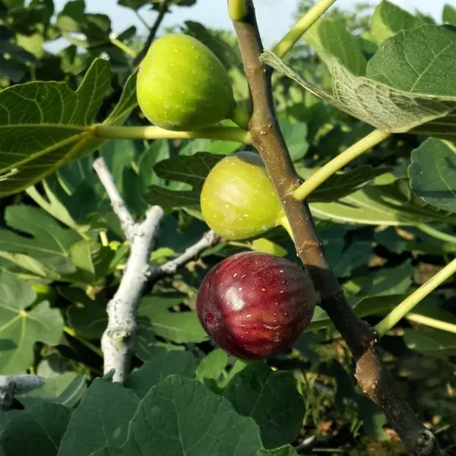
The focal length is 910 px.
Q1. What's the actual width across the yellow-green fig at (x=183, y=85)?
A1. 1.4 inches

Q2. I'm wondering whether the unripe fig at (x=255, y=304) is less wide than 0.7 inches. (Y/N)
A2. N

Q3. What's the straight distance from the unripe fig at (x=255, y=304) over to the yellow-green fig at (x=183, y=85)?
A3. 3.6 inches

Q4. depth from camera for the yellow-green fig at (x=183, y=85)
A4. 13.8 inches

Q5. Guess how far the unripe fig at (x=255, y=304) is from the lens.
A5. 14.3 inches

